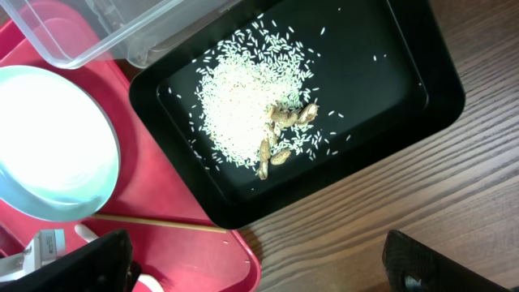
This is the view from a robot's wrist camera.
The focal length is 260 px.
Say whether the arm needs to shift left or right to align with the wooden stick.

left

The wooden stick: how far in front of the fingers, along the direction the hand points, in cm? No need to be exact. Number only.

20

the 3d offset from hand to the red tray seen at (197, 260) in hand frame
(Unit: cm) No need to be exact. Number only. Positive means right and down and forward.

(-8, 21, 18)

